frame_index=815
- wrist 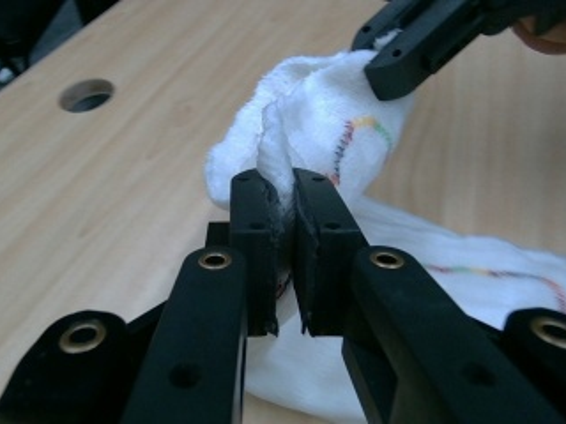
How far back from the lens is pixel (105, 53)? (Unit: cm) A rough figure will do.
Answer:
approx. 37 centimetres
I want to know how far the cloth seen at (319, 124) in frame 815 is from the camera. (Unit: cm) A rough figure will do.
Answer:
approx. 14 centimetres
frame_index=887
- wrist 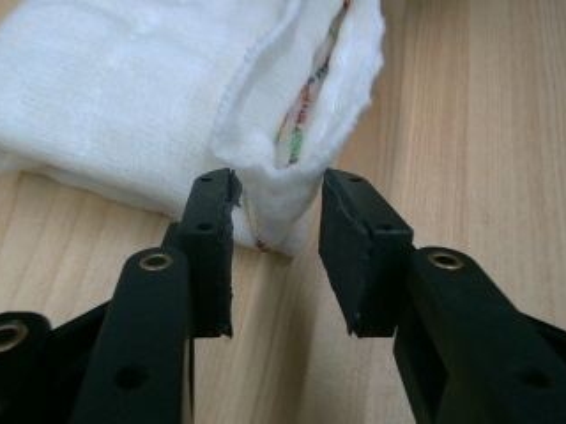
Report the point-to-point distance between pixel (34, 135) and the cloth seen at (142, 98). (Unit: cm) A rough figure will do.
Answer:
approx. 4 centimetres
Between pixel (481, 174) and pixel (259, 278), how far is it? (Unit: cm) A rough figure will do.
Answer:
approx. 9 centimetres
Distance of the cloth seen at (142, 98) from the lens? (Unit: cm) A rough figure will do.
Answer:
approx. 12 centimetres
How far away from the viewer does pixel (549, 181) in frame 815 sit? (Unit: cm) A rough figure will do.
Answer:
approx. 27 centimetres
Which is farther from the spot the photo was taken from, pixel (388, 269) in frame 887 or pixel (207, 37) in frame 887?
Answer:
pixel (207, 37) in frame 887
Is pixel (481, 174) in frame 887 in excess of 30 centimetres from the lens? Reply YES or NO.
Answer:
NO
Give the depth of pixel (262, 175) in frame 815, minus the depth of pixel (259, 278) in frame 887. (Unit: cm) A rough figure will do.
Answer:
-3 centimetres
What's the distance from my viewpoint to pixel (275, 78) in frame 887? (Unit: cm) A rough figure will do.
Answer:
approx. 11 centimetres
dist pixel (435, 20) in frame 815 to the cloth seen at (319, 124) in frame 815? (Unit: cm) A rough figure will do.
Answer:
approx. 5 centimetres
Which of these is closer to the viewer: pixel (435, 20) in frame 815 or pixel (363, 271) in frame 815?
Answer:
pixel (363, 271) in frame 815
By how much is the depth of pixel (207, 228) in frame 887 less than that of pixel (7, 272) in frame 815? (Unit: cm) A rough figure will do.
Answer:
14 centimetres
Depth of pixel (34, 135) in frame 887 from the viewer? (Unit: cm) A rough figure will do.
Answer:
approx. 12 centimetres
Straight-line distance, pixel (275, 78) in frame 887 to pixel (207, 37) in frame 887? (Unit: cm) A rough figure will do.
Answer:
approx. 4 centimetres
